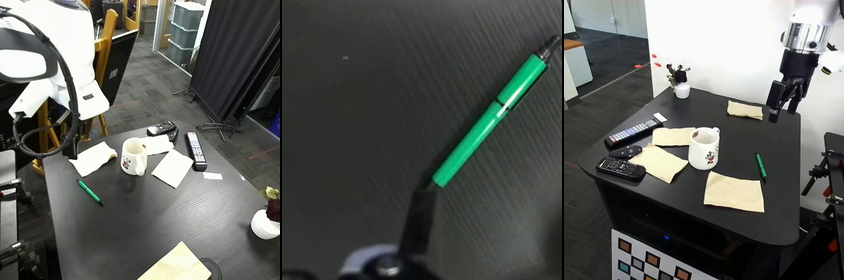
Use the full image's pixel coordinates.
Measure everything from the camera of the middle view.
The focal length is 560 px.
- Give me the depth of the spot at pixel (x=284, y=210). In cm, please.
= 37
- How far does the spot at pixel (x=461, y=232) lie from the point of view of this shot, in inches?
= 15
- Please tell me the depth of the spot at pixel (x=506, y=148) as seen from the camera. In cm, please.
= 36
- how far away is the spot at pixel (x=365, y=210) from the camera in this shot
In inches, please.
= 15
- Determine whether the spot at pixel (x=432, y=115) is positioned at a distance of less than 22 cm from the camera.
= no
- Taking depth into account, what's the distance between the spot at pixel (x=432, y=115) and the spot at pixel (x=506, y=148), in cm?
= 5
